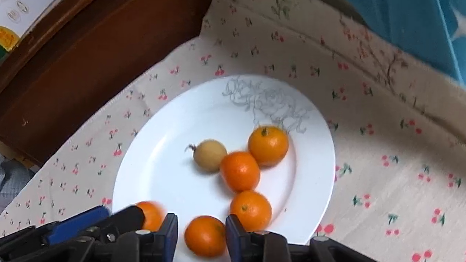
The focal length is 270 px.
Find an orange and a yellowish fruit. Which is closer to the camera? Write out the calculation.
Orange: pixel (250, 206), depth: about 17.5 cm
Yellowish fruit: pixel (209, 152), depth: about 21.9 cm
Comparison: 17.5 < 21.9
Answer: orange
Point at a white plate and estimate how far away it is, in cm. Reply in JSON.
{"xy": [224, 110], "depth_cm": 26.2}
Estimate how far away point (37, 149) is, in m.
0.430
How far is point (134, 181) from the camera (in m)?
0.265
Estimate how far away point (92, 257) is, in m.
0.084
